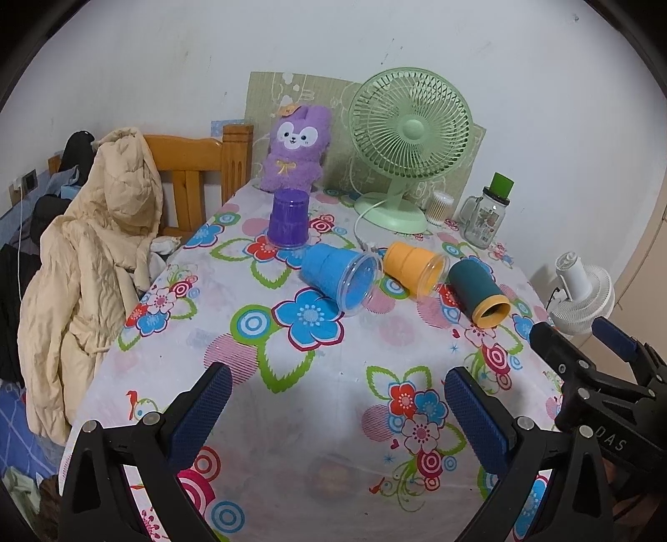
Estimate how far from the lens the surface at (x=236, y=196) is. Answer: 503mm
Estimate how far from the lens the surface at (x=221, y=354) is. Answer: 236mm
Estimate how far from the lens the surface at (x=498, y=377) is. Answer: 274mm
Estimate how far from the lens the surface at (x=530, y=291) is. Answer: 464mm
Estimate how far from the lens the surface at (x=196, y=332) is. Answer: 248mm
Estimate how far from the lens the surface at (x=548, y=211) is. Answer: 594mm
